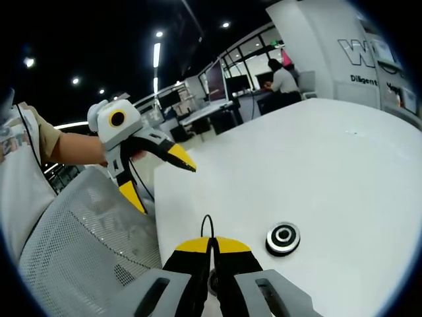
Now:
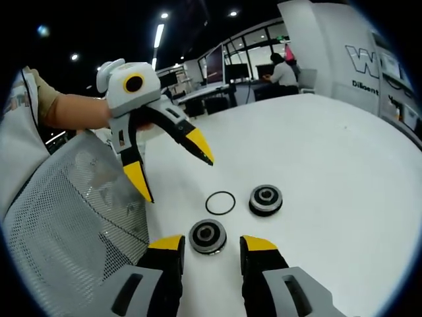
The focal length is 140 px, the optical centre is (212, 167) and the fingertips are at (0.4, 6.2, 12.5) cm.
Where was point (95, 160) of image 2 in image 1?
[101, 195]
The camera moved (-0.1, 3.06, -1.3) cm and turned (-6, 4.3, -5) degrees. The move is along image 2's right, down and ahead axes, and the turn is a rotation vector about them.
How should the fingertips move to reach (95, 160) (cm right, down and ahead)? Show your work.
Same point in image 1: (101, 195)
Lens distortion: too large to triangulate
Estimated depth ≈ 19.8 cm
Right of the camera ≈ -22.6 cm
Down from the camera ≈ -1.2 cm
Offset = (right, down, depth) - fingertips = (-22.6, -1.2, 19.8) - (0.4, 6.2, 12.5) = (-23.0, -7.4, 7.3) cm
Would the fingertips close on that exact spot? no
